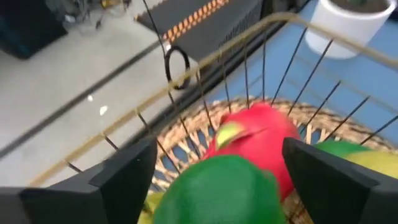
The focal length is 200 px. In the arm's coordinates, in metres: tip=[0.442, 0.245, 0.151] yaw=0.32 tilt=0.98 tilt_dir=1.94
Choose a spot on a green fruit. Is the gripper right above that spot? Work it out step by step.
Green fruit: at (218, 186)
Where the gripper would land: (219, 161)
Gap right in the image ≈ -0.001 m
Gap up in the image ≈ -0.016 m
Image right, in the arm's axes = (cos(yaw), sin(yaw)) = (cos(0.32), sin(0.32)) = (0.949, 0.315)
Image up, in the arm's axes = (-sin(yaw), cos(yaw)) = (-0.315, 0.949)
Move = gap right · image right + gap up · image up = -0.001 · (0.949, 0.315) + (-0.016) · (-0.315, 0.949) = (0.004, -0.015) m
Target = tip + move = (0.442, 0.245) + (0.004, -0.015) = (0.446, 0.230) m
Distance to move = √(0.004² + (-0.015)²) = 0.016 m
Lined up (within 0.02 m)? 0.016 < 0.02, so yes
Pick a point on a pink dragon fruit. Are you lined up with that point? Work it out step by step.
Pink dragon fruit: at (258, 134)
Where the gripper would land: (219, 161)
Gap right in the image ≈ 0.033 m
Gap up in the image ≈ 0.033 m
Image right, in the arm's axes = (cos(yaw), sin(yaw)) = (cos(0.32), sin(0.32)) = (0.949, 0.315)
Image up, in the arm's axes = (-sin(yaw), cos(yaw)) = (-0.315, 0.949)
Move = gap right · image right + gap up · image up = 0.033 · (0.949, 0.315) + 0.033 · (-0.315, 0.949) = (0.021, 0.042) m
Target = tip + move = (0.442, 0.245) + (0.021, 0.042) = (0.463, 0.287) m
Distance to move = √(0.021² + 0.042²) = 0.047 m
Lined up (within 0.02 m)? 0.047 ≥ 0.02, so no
